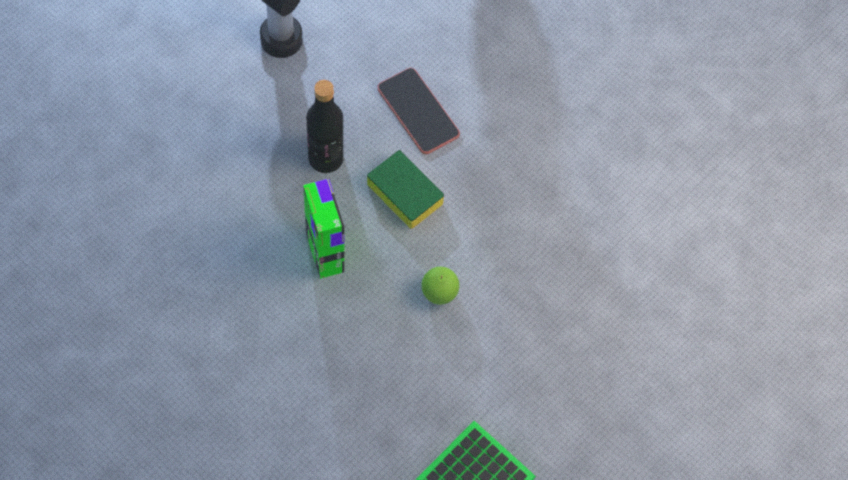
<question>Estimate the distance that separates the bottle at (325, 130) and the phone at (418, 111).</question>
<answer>About 0.24 meters</answer>
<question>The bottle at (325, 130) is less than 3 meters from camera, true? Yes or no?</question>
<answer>Yes</answer>
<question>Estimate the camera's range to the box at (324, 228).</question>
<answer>About 2.40 meters</answer>
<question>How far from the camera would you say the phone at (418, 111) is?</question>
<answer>About 2.69 meters</answer>
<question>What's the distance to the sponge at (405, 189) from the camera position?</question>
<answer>About 2.60 meters</answer>
